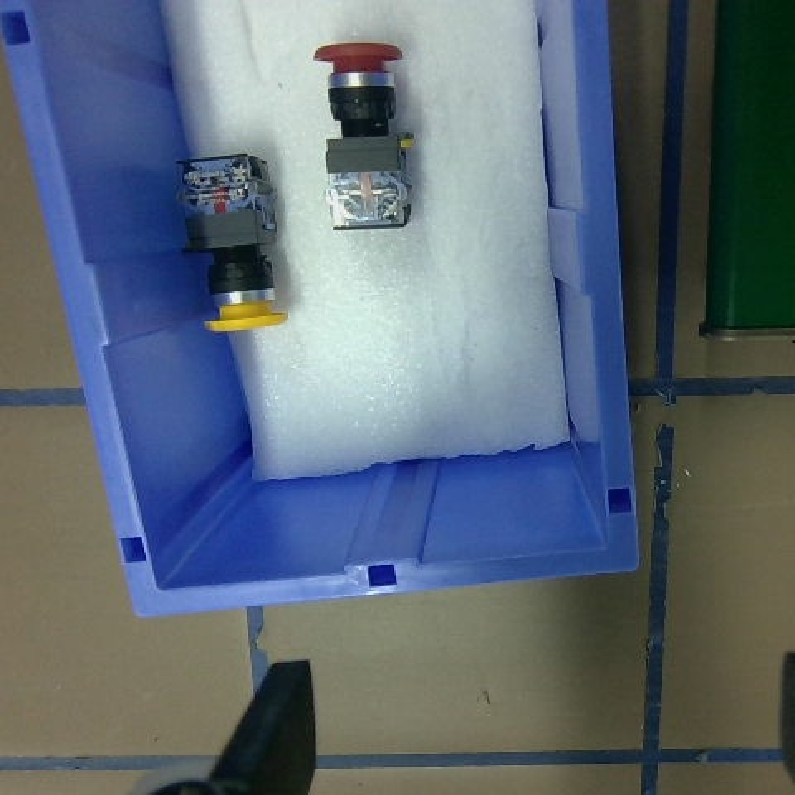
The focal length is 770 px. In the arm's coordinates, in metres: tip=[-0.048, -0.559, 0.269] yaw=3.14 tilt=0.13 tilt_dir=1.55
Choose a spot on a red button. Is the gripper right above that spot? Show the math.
Red button: at (363, 139)
Spot straight below the gripper: (506, 400)
Error right in the picture ~ -0.064 m
Error up in the picture ~ 0.128 m
Picture right, in the arm's axes = (cos(yaw), sin(yaw)) = (cos(3.14), sin(3.14)) = (-1.000, 0.002)
Picture up, in the arm's axes = (-sin(yaw), cos(yaw)) = (-0.002, -1.000)
Move = error right * picture right + error up * picture up = -0.064 * (-1.000, 0.002) + 0.128 * (-0.002, -1.000) = (0.064, -0.128) m
Goal = tip + move = (-0.048, -0.559) + (0.064, -0.128) = (0.016, -0.687) m
Distance to move = sqrt(0.064**2 + (-0.128)**2) = 0.143 m
Lined up (within 0.02 m)? 0.143 >= 0.02, so no
